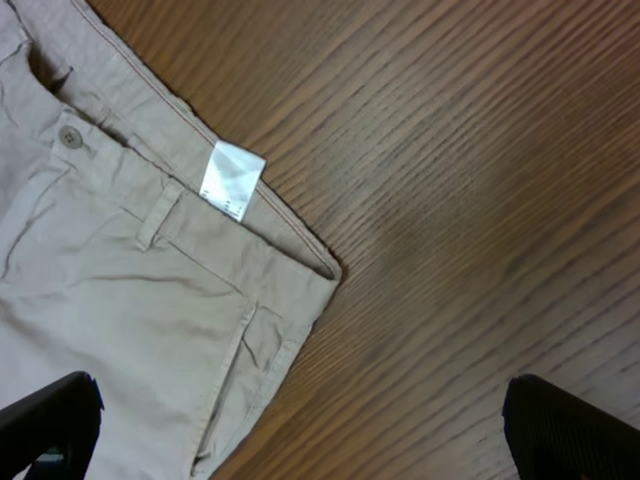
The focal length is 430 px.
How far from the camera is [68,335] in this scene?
0.35 m

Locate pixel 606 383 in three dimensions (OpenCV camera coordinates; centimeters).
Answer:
(16.0, 8.0, 24.8)

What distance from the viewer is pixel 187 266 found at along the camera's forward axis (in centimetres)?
30.9

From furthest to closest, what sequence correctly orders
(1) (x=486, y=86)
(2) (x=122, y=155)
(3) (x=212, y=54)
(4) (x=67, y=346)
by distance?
(4) (x=67, y=346), (2) (x=122, y=155), (3) (x=212, y=54), (1) (x=486, y=86)

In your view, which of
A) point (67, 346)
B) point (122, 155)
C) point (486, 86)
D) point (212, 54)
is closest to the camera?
point (486, 86)

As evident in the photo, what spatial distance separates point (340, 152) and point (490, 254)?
106mm

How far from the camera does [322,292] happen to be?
10.51 inches

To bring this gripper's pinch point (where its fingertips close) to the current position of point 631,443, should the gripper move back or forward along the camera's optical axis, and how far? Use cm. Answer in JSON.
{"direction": "back", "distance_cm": 3.0}

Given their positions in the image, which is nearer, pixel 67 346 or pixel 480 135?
pixel 480 135

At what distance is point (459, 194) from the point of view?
0.25 meters

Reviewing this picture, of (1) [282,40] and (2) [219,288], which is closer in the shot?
(1) [282,40]

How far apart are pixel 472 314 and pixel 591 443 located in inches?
7.82

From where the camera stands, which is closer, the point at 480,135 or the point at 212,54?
the point at 480,135

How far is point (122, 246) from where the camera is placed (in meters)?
0.32

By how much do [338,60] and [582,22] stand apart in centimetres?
12.8

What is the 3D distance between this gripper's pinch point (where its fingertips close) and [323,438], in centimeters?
23.2

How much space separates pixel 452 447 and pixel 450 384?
43 millimetres

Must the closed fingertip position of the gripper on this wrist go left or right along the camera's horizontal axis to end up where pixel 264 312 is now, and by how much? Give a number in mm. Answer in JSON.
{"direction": "left", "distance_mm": 34}

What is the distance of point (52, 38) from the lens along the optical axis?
31.0 centimetres

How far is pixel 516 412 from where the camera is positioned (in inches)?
3.63

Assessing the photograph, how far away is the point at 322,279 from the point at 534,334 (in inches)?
4.98

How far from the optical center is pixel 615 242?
0.775 ft

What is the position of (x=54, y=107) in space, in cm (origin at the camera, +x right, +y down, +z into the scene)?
(-20.1, -10.0, 31.6)

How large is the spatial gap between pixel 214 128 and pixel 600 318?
0.26 metres

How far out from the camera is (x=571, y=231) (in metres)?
0.24

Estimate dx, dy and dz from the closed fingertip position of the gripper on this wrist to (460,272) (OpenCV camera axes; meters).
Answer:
(0.087, -0.015, 0.165)

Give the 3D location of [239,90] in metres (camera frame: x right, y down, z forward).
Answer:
(-0.053, -0.098, 0.279)
